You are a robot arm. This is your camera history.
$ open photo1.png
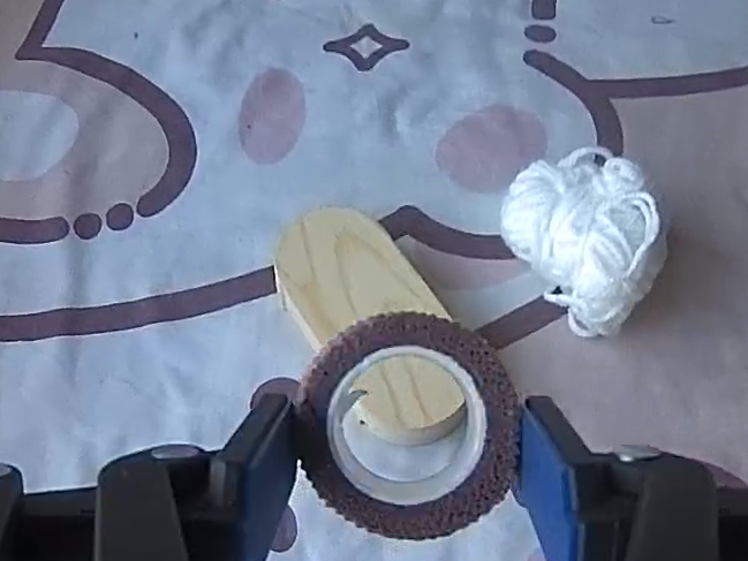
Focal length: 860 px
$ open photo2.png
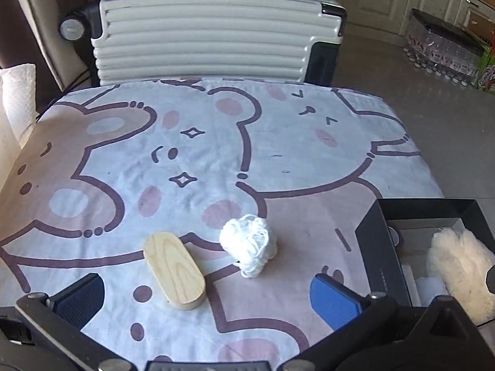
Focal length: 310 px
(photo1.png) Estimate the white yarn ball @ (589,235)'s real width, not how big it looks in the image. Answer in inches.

Around 2.1 inches

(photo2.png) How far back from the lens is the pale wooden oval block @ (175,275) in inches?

Around 12.6 inches

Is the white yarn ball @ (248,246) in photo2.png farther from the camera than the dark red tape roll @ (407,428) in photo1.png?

Yes

